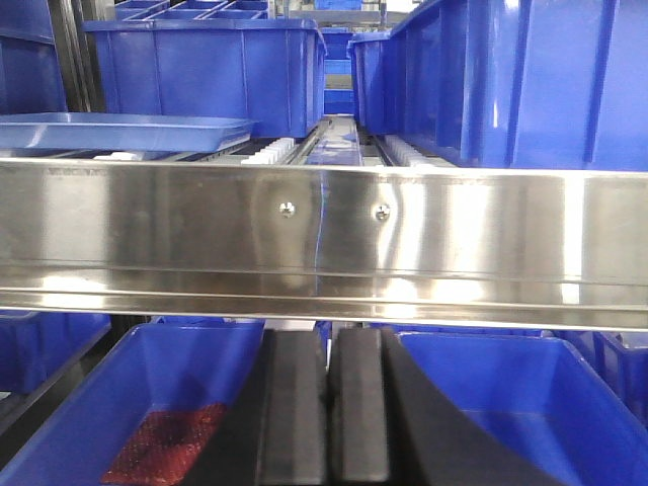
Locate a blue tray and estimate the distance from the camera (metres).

(122, 132), 0.531 meters

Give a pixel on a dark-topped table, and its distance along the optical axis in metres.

I can't find the dark-topped table in this picture.

